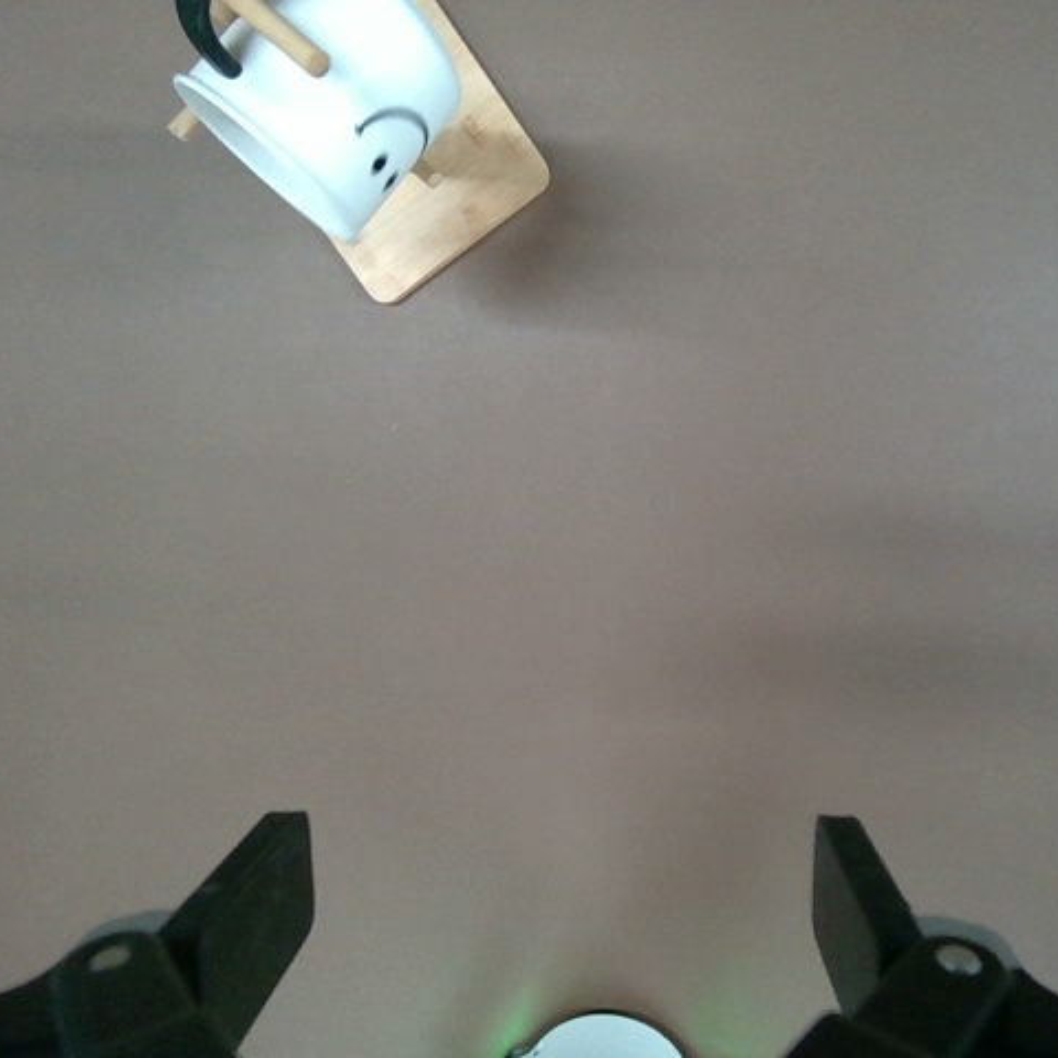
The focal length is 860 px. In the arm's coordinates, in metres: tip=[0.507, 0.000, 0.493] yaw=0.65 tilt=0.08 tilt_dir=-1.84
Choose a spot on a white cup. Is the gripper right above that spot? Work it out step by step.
White cup: pixel (338, 137)
Going straight down, the gripper lands at: (645, 530)
Offset right in the picture ≈ -0.110 m
Offset up in the picture ≈ 0.201 m
Picture right, in the arm's axes = (cos(yaw), sin(yaw)) = (cos(0.65), sin(0.65)) = (0.796, 0.605)
Picture up, in the arm's axes = (-sin(yaw), cos(yaw)) = (-0.605, 0.796)
Move = offset right × picture right + offset up × picture up = -0.110 × (0.796, 0.605) + 0.201 × (-0.605, 0.796) = (-0.209, 0.093) m
New position = tip + move = (0.507, 0.000) + (-0.209, 0.093) = (0.298, 0.093) m
Distance to move = √((-0.209)² + 0.093²) = 0.229 m
Lined up (within 0.02 m)? 0.229 ≥ 0.02, so no
